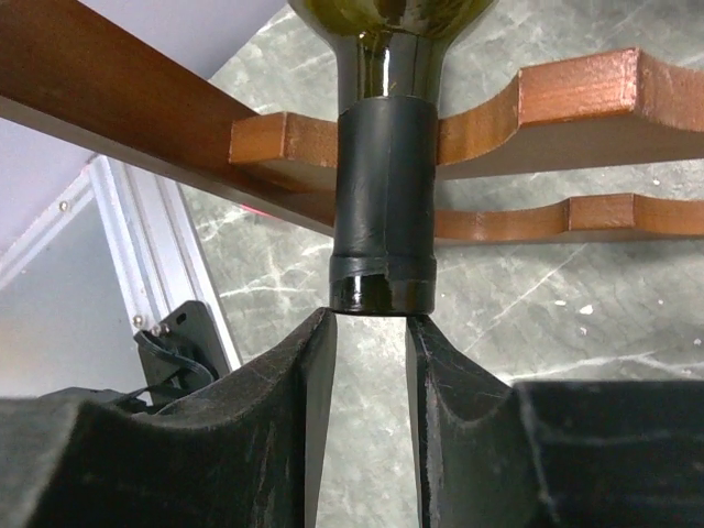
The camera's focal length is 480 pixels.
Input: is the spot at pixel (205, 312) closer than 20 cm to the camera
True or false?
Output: False
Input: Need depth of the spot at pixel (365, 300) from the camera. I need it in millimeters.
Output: ~124 mm
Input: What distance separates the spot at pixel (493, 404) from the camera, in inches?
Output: ~2.8 in
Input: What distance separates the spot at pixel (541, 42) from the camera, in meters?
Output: ~0.264 m
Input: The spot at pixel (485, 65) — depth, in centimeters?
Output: ~27.9 cm
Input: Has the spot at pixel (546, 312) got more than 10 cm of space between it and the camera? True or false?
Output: True
